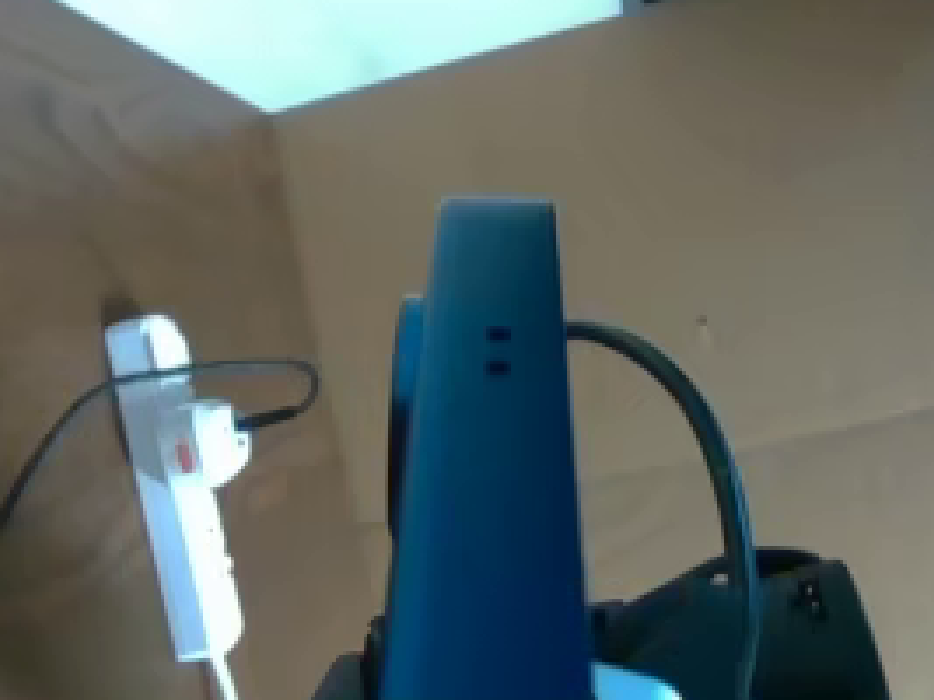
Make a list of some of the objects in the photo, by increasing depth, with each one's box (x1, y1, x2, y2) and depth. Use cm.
white power plug: [161, 399, 252, 490]; 65.7 cm
white power strip: [105, 315, 248, 662]; 66.3 cm

